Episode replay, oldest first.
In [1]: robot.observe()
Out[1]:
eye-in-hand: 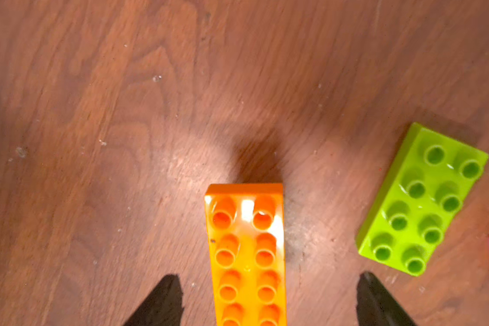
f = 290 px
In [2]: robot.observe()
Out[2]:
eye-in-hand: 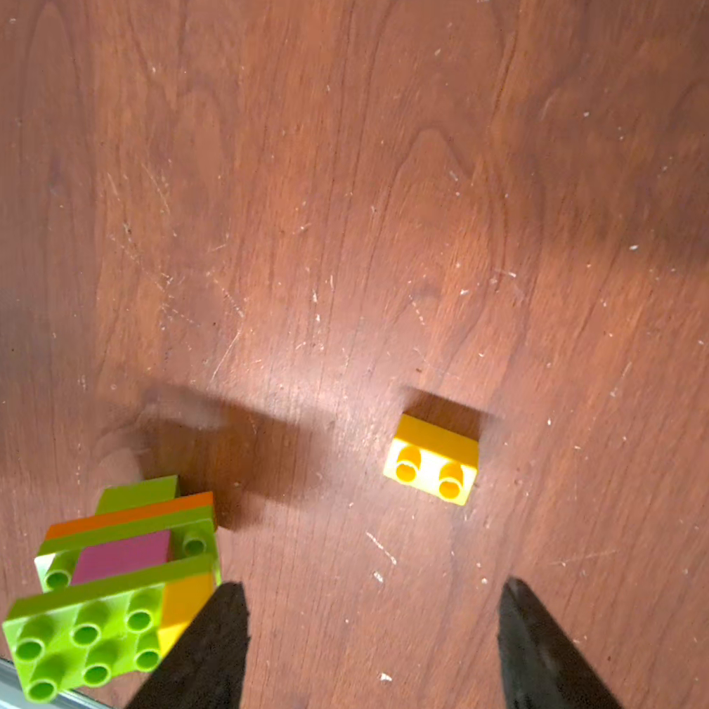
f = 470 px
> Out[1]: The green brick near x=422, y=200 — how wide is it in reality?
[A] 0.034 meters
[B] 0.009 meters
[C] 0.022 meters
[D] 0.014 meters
A
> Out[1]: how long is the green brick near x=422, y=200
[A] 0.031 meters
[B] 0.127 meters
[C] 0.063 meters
C
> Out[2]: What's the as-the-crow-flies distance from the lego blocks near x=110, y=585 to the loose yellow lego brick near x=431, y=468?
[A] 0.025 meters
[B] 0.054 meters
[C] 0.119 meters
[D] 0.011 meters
C
